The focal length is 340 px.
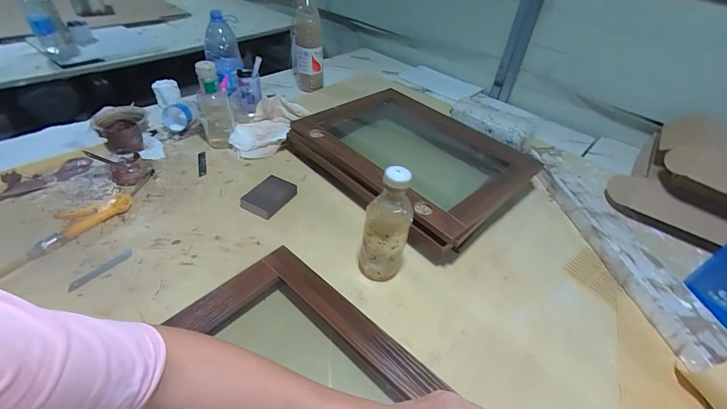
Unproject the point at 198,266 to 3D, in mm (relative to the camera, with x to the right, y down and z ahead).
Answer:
(-291, 108, 599)

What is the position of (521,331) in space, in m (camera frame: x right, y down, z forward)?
(0.251, 0.202, 0.541)

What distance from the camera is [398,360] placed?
0.45 meters

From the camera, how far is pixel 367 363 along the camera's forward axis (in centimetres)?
45.7

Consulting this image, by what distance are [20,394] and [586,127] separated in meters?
1.34

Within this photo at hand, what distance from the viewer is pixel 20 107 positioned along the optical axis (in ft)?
4.22

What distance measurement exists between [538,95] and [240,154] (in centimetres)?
96.0

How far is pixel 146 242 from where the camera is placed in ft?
2.04

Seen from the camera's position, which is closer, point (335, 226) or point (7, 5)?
point (335, 226)

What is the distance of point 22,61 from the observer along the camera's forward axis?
1.27m

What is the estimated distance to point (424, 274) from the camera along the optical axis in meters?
0.62

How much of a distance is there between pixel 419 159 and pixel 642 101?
654 millimetres

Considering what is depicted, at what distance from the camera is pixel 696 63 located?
86.3cm

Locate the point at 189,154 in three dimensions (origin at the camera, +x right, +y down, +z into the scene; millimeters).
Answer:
(-433, -125, 847)

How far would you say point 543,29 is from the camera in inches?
41.66

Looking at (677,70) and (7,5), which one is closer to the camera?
(677,70)

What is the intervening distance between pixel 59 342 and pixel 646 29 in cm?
125.4

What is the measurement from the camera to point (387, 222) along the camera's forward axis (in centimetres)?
51.1

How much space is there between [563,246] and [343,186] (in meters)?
0.48

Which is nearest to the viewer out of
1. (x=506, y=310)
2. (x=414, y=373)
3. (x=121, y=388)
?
(x=121, y=388)

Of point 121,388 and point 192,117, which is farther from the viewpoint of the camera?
point 192,117

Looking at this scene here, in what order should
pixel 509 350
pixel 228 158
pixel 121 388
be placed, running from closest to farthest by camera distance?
pixel 121 388, pixel 509 350, pixel 228 158

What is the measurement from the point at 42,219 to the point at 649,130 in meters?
1.52
